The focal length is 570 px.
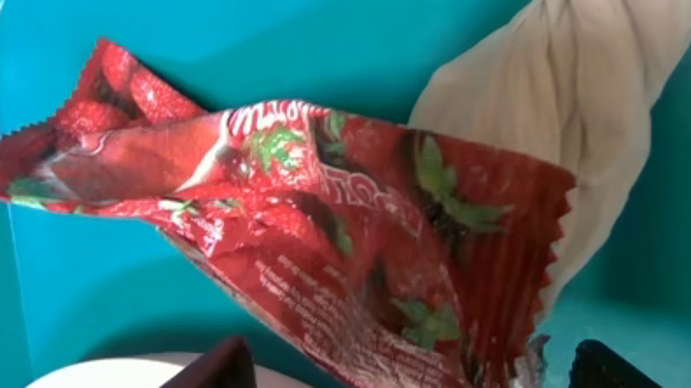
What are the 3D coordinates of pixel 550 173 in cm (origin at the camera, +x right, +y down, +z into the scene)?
(2.4, -0.2, 6.5)

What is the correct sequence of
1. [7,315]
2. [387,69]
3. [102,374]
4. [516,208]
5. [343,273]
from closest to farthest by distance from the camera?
1. [516,208]
2. [343,273]
3. [387,69]
4. [102,374]
5. [7,315]

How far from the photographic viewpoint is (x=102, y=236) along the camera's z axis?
0.17 meters

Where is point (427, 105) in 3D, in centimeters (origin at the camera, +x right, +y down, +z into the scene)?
(1.3, -1.4, 8.8)

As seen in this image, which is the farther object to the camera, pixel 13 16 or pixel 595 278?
pixel 13 16

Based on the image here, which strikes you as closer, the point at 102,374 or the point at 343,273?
the point at 343,273

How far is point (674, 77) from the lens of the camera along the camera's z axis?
0.10 metres

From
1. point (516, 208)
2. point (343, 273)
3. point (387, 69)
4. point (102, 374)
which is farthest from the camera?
point (102, 374)

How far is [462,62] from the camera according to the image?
3.44 inches

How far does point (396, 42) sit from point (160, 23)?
0.06 metres

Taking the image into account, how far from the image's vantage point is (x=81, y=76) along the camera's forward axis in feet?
0.50

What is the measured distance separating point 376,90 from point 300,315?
1.95 inches

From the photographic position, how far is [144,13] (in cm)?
14.6

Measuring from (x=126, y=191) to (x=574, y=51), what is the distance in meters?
0.09

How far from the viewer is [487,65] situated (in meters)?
0.08

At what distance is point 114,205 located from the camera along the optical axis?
12.4cm

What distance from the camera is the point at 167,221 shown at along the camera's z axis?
124 mm

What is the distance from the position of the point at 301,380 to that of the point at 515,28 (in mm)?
100

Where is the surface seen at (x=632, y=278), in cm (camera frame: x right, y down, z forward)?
(5.5, 1.6, 10.5)

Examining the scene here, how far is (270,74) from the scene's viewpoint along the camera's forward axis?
0.13 m

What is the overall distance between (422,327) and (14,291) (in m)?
0.15

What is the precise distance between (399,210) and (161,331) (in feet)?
0.36

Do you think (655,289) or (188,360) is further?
(188,360)
